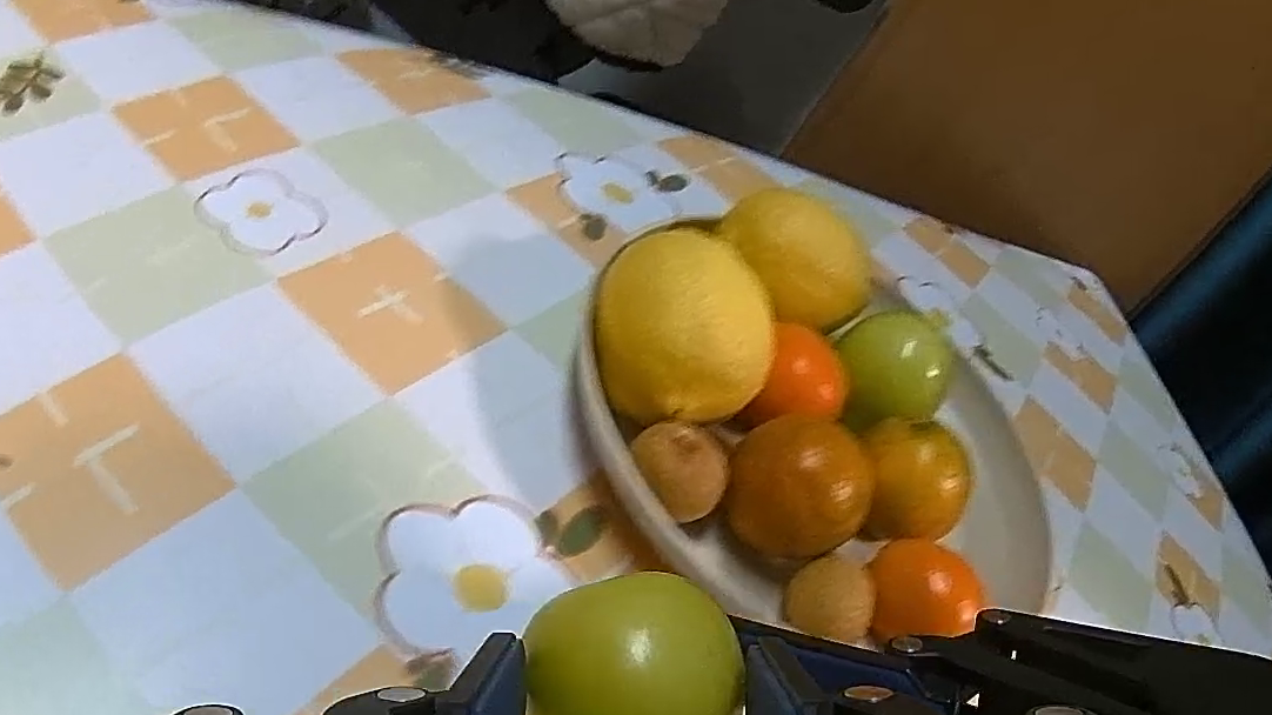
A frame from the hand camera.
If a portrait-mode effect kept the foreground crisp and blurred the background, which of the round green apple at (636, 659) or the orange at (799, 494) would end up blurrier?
the orange
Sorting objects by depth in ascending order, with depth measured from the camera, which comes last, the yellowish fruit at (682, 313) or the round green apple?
the yellowish fruit
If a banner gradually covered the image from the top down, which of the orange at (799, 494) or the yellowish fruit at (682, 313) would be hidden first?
the yellowish fruit
